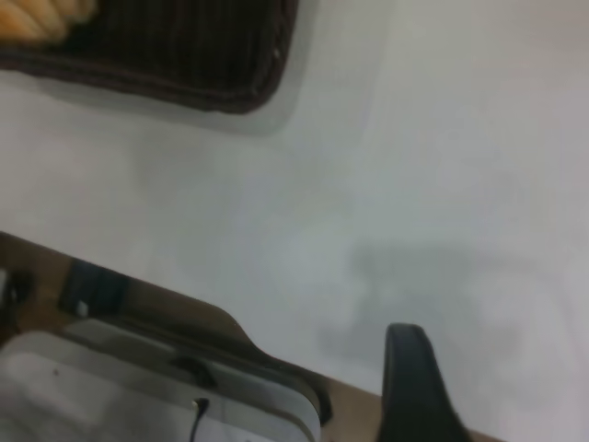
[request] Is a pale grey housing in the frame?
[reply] yep
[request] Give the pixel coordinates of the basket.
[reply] column 183, row 56
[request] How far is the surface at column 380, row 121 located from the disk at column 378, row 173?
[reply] I can't see the disk here.
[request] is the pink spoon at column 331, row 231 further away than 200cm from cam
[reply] I can't see the pink spoon here.
